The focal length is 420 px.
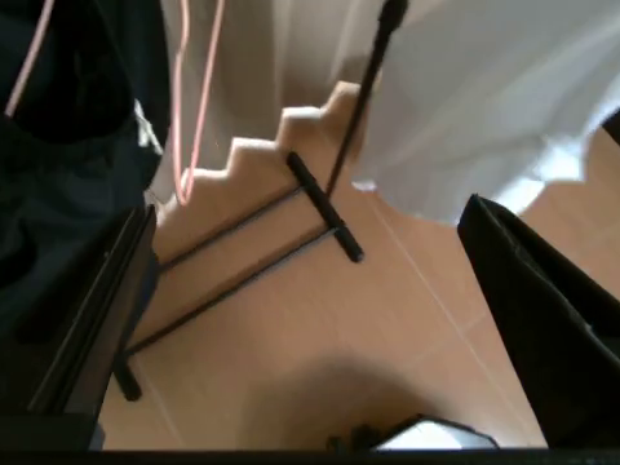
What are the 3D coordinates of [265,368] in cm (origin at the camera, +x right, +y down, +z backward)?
(-12.7, 38.3, -118.2)

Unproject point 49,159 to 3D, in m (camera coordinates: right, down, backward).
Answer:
(-0.189, -0.053, -0.292)

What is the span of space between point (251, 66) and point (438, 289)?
2.693ft

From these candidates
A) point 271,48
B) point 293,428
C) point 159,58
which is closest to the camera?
point 159,58

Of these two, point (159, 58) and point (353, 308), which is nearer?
point (159, 58)

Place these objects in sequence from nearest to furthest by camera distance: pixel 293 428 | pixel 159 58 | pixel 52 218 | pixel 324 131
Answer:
pixel 52 218 → pixel 159 58 → pixel 293 428 → pixel 324 131

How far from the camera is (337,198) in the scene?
52.96 inches

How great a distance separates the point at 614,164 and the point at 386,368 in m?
1.01

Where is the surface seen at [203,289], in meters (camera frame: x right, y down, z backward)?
(-0.315, 0.169, -1.227)

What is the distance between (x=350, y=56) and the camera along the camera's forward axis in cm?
127.3

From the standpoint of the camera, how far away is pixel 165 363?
3.807ft

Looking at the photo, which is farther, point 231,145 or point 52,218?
point 231,145

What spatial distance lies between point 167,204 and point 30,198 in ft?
3.36

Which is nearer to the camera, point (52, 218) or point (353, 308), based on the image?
point (52, 218)

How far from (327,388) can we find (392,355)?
0.20m

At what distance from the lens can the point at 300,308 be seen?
123.8cm

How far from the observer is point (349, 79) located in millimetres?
1395

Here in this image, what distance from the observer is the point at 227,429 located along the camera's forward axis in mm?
1129

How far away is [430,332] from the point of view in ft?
4.10

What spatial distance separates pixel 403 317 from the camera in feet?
4.12

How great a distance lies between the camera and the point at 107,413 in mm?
1104

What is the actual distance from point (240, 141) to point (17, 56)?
3.510 feet

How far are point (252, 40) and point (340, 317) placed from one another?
0.77m
